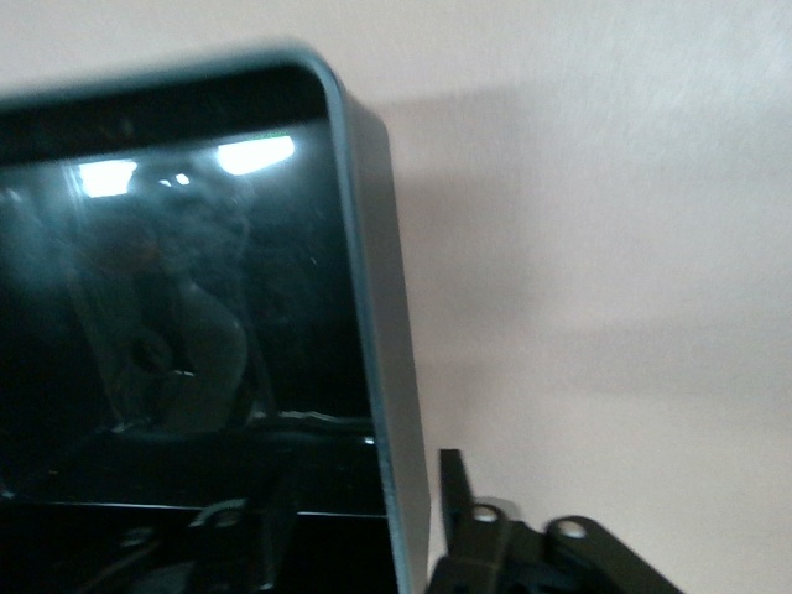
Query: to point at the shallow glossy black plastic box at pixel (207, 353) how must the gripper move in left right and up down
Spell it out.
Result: left: nine centimetres / up: two centimetres
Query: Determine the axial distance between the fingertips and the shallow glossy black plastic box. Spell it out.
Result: nine centimetres
